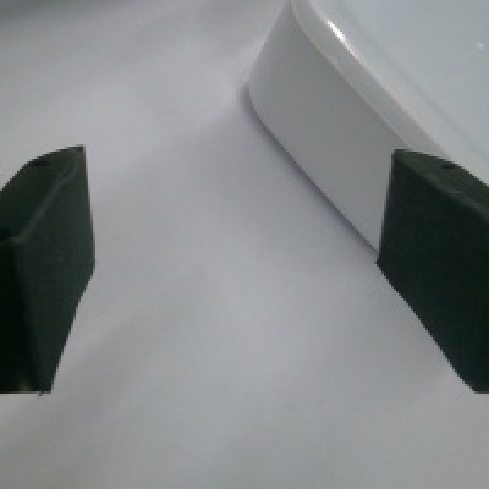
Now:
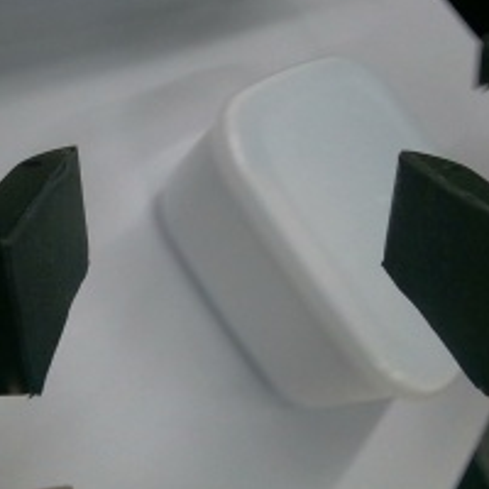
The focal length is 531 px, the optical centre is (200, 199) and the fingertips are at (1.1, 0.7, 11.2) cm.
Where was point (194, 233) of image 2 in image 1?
[284, 112]
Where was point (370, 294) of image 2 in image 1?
out of view
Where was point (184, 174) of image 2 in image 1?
[267, 56]
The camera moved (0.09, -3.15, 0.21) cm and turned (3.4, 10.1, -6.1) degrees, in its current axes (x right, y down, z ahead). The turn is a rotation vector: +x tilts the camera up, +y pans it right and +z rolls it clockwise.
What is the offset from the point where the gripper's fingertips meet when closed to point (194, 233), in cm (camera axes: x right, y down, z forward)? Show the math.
In image 1: (284, 112)
Lens distortion: small
With the camera's turn undone = (284, 112) rotated by (-3.4, -10.1, 6.1) degrees = (196, 149)
Disparity in y = 149 - 233 = -84 px
Pixels from centre = 149 - 199 = -50 px
Depth = (focal length · move down - pixels from centre · move ahead) / disparity = (531 · (-3.15) - (-50) · 0.21) / (-84) = (-1672.65 - (-10.5)) / (-84) = -1662.15 / (-84) = 19.8 cm
Right of the camera = (x - centre x) · depth / focal length = (194 - 200) · 19.8 / 531 = -0.2 cm
Down from the camera = (y - centre y) · depth / focal length = (233 - 199) · 19.8 / 531 = 1.3 cm
Offset = (right, down, depth) - fingertips = (-0.2, 1.3, 19.8) - (1.1, 0.7, 11.2) = (-1.3, 0.6, 8.6) cm
Would closing now pinch that exact spot? no
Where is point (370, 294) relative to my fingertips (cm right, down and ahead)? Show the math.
In image 1: out of view, so can't triangulate
Depth ≈ 17.1 cm
Right of the camera = (x - centre x) · depth / focal length = (370 - 200) · 17.1 / 531 = 5.5 cm
Down from the camera = (y - centre y) · depth / focal length = (294 - 199) · 17.1 / 531 = 3.1 cm
Offset = (right, down, depth) - fingertips = (5.5, 3.1, 17.1) - (1.1, 0.7, 11.2) = (4.4, 2.4, 5.9) cm
Would closing now pinch that exact spot? no
